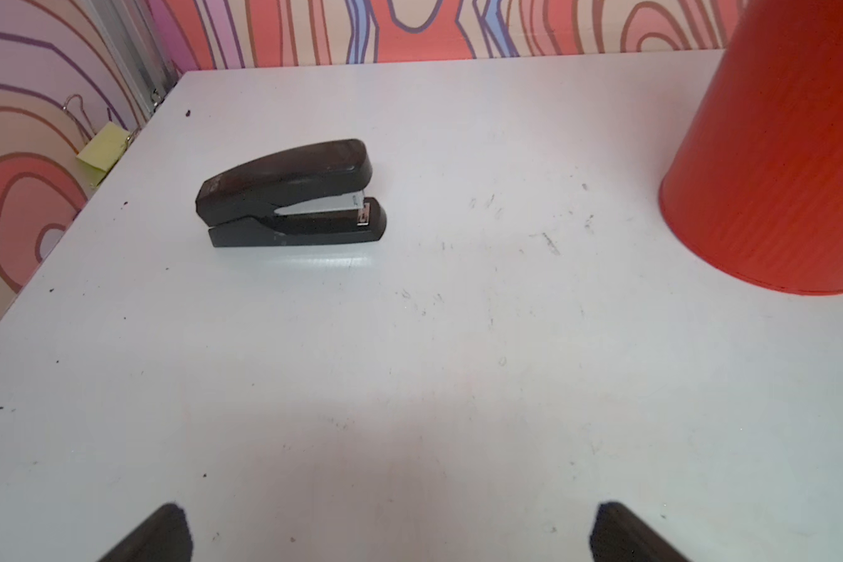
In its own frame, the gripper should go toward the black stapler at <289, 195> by 5.4 cm to the left and 2.8 cm up.
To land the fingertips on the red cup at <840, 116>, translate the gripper 16.9 cm to the right, 7.2 cm up and 10.5 cm forward.
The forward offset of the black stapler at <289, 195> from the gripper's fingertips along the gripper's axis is 16.6 cm.
